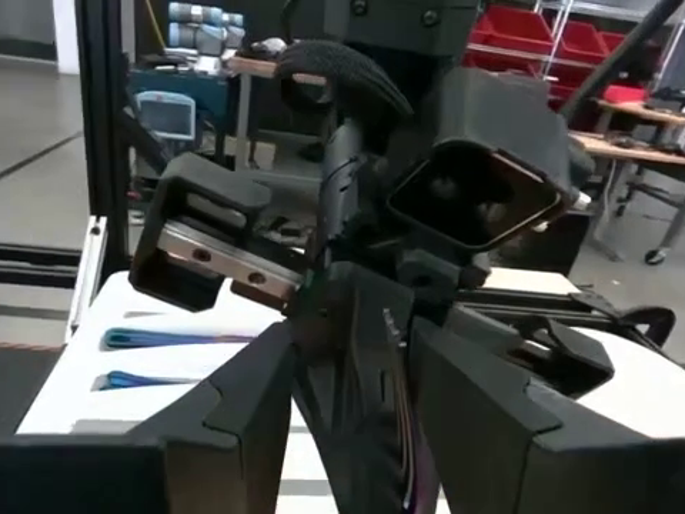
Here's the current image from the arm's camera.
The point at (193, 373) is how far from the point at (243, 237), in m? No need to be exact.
0.33 metres
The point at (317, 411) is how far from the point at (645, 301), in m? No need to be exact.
3.22 metres
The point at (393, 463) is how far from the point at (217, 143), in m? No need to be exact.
2.65 metres
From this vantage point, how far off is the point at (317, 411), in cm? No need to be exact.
14 centimetres
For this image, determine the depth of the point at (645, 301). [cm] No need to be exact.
283 centimetres
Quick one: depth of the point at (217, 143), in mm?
2576 millimetres
